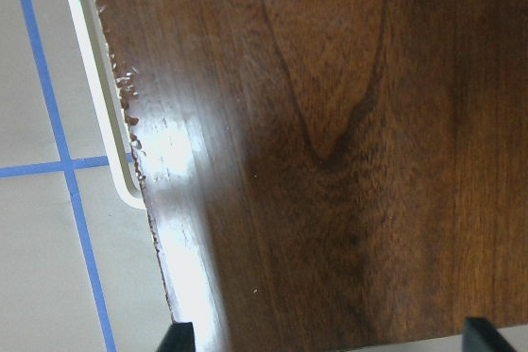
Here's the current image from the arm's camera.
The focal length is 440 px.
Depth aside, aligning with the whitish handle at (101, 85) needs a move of 13 centimetres left and 10 centimetres up.
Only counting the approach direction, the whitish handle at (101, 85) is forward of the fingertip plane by 13 centimetres.
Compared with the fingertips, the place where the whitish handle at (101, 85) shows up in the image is higher.
